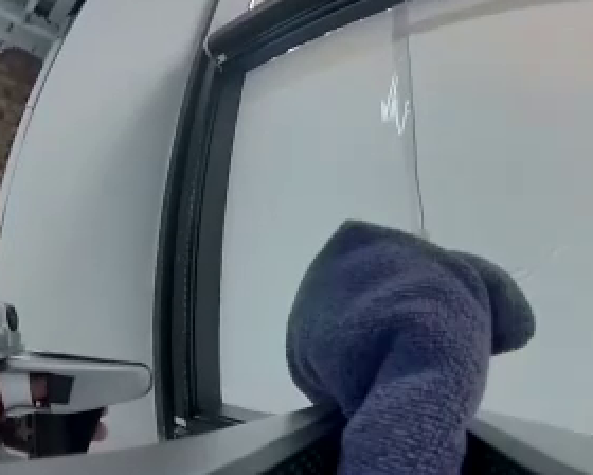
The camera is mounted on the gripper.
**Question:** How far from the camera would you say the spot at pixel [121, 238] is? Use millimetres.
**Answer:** About 609 millimetres.

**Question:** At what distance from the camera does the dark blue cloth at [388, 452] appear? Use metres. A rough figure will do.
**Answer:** Estimated at 0.06 metres.

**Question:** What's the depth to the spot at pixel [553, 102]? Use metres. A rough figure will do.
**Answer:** Looks like 0.32 metres.

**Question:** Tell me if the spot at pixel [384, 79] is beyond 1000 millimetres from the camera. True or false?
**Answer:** False

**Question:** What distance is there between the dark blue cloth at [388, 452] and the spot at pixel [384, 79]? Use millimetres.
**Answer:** ~564 millimetres

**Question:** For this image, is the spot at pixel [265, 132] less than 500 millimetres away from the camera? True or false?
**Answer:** False

